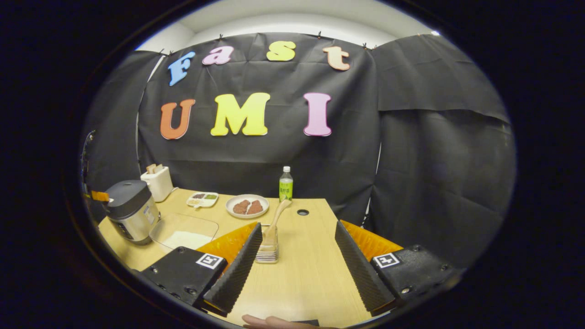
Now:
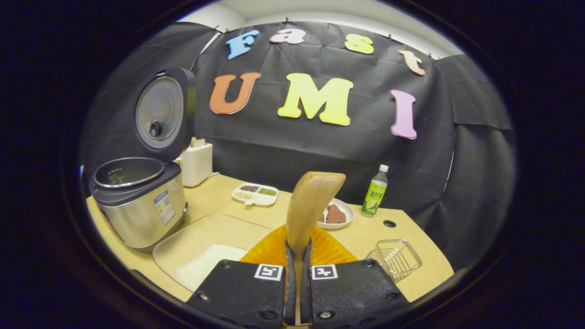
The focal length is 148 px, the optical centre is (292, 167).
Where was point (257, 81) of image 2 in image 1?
[193, 106]
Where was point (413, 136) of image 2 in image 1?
[327, 133]
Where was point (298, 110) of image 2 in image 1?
[226, 129]
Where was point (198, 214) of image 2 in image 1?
[167, 217]
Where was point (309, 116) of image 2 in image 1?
[234, 132]
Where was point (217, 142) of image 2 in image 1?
[172, 163]
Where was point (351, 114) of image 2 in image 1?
[268, 124]
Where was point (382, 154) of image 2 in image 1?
[299, 153]
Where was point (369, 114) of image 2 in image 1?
[284, 120]
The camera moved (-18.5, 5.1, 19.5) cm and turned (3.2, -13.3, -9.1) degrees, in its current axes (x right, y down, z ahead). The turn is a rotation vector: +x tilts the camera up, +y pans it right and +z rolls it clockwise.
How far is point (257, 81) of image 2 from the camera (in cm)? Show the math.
Match in image 1: (193, 106)
Lens distortion: too large to triangulate
Estimated depth ~ 64.5 cm
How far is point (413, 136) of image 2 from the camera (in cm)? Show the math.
Match in image 1: (327, 133)
Lens distortion: too large to triangulate
Estimated depth ~ 53.8 cm
